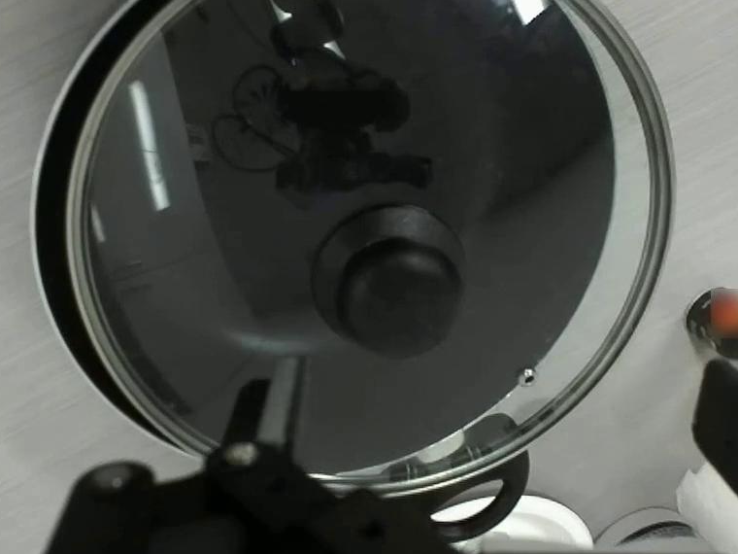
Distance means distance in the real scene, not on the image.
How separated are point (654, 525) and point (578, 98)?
0.437m

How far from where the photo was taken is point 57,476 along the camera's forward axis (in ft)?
1.434

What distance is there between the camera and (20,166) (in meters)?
0.353

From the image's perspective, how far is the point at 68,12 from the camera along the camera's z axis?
330 mm

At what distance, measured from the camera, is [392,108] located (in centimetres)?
27.5

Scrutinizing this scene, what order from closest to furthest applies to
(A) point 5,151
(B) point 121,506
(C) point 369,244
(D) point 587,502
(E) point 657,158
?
(B) point 121,506
(C) point 369,244
(E) point 657,158
(A) point 5,151
(D) point 587,502

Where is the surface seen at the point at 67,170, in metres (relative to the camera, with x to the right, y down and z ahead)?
(-0.111, -0.039, 0.264)

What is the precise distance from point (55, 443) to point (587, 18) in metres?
0.369

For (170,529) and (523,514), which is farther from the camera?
(523,514)

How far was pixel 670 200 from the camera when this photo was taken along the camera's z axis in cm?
29.3

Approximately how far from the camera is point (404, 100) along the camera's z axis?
0.900 feet

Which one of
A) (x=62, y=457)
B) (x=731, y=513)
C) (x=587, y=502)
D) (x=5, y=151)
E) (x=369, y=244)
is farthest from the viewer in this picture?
(x=587, y=502)

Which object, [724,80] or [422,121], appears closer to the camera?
[422,121]

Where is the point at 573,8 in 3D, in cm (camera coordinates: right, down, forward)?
(7.4, -9.7, 26.3)

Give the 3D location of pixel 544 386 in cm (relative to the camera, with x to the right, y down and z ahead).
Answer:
(8.6, 5.4, 34.8)

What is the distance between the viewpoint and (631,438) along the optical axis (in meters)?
0.552

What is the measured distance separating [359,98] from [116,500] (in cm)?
20.1

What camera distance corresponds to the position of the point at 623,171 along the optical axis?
0.301m

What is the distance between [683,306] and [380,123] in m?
0.329

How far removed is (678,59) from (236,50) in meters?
0.284

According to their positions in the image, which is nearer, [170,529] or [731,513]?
[170,529]

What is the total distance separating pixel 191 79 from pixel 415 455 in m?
0.209

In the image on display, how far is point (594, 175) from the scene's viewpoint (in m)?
0.301
